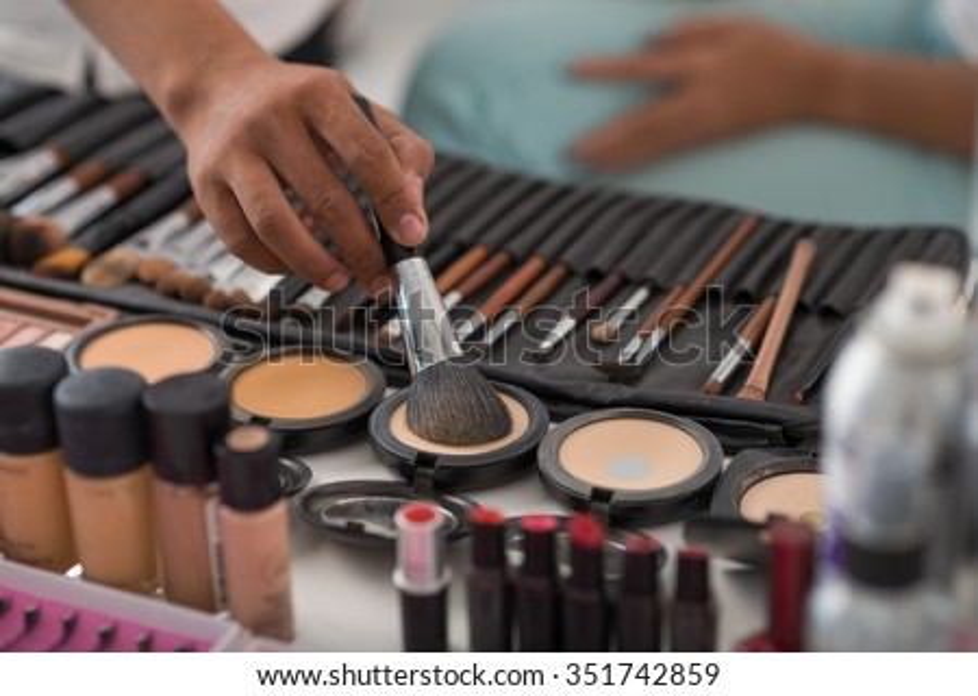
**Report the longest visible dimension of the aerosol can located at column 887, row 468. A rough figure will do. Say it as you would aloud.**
Thirteen centimetres

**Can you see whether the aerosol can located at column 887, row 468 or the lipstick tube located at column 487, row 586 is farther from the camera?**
The lipstick tube

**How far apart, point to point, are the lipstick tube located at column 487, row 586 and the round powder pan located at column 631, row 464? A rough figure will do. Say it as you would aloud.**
Sixteen centimetres

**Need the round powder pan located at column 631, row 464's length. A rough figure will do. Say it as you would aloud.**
Eight centimetres

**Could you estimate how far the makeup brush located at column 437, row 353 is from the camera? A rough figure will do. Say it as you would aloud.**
Ninety-nine centimetres

